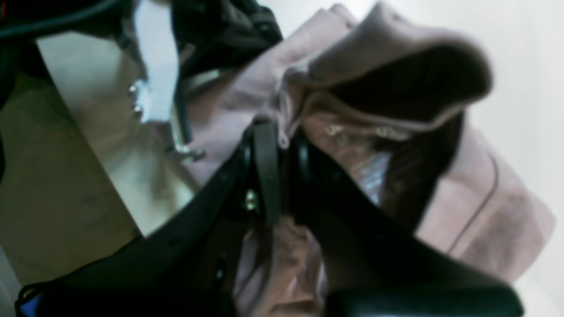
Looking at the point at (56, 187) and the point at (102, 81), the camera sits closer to the point at (102, 81).
